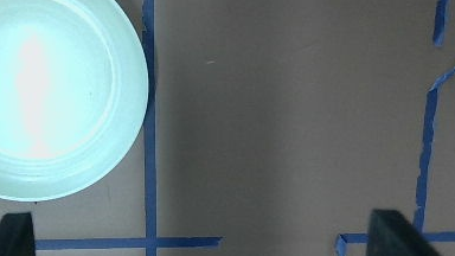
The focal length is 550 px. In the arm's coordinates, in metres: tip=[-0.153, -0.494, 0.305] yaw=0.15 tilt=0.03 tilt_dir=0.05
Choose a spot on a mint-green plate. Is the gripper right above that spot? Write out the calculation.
Mint-green plate: at (23, 77)
Where the gripper would land: (173, 60)
Error right in the image ~ -0.123 m
Error up in the image ~ -0.011 m
Image right, in the arm's axes = (cos(yaw), sin(yaw)) = (cos(0.15), sin(0.15)) = (0.989, 0.149)
Image up, in the arm's axes = (-sin(yaw), cos(yaw)) = (-0.149, 0.989)
Move = error right * image right + error up * image up = -0.123 * (0.989, 0.149) + (-0.011) * (-0.149, 0.989) = (-0.120, -0.029) m
New position = tip + move = (-0.153, -0.494) + (-0.120, -0.029) = (-0.273, -0.523) m
Length of the move = sqrt((-0.120)**2 + (-0.029)**2) = 0.123 m
Lined up (within 0.02 m)? 0.123 >= 0.02, so no
